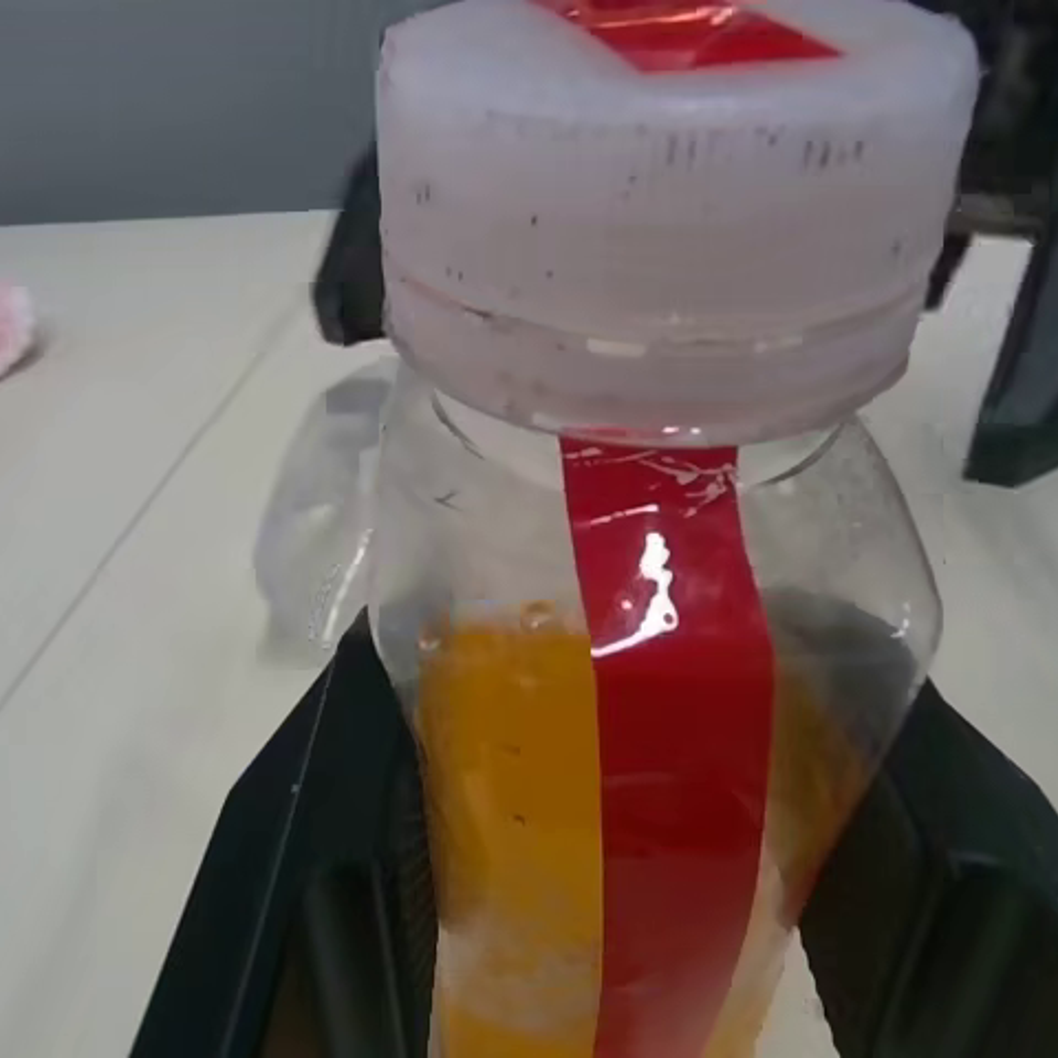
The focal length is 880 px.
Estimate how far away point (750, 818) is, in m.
0.061
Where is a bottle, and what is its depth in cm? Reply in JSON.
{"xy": [713, 594], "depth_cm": 5.7}
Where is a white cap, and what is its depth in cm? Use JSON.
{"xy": [688, 254], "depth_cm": 5.3}
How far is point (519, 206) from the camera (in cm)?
5.3
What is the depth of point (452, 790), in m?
0.064
